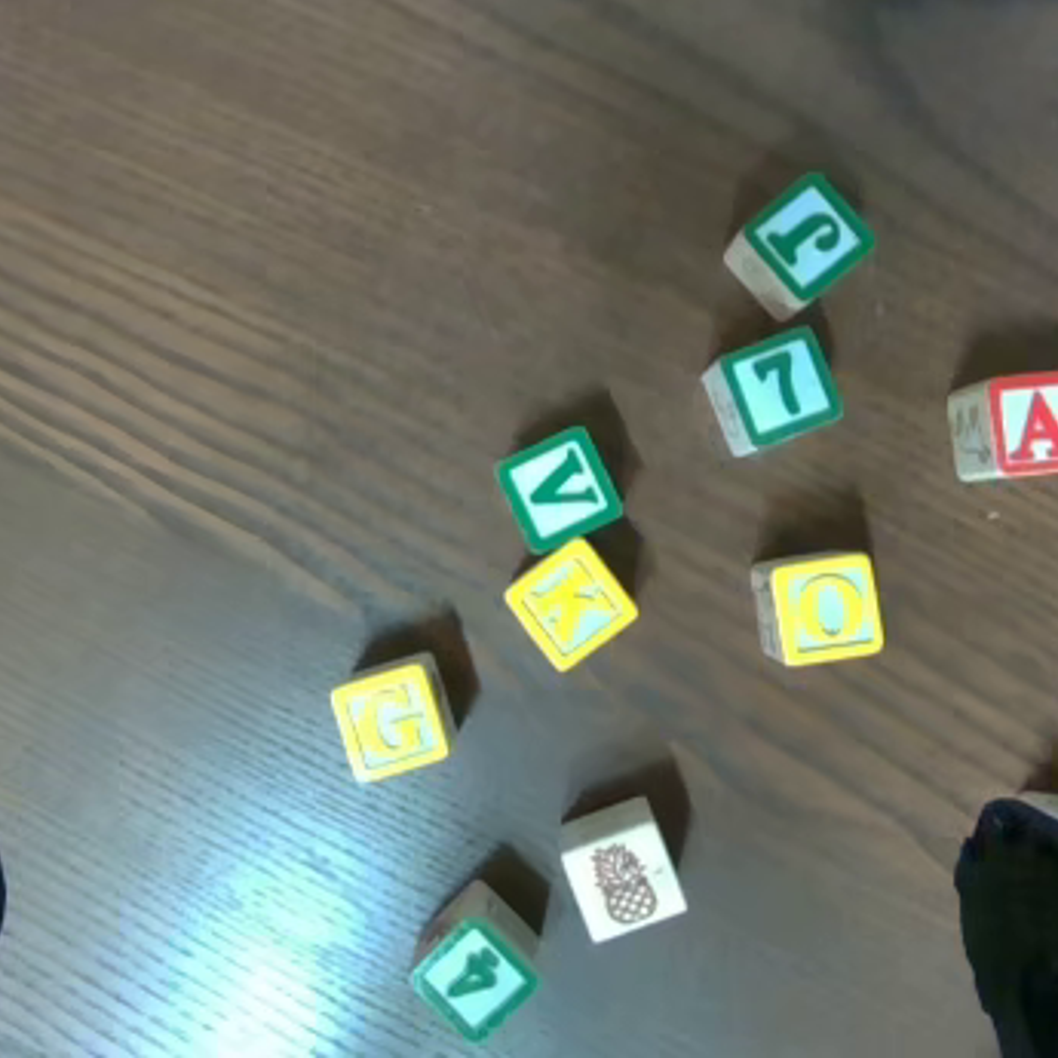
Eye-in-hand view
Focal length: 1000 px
1. What's the yellow cube at (x=568, y=599)'s width?
2.9 centimeters
2. How far away does the pineapple block at (x=617, y=860) sit from the point where this was shot?
29.7 centimeters
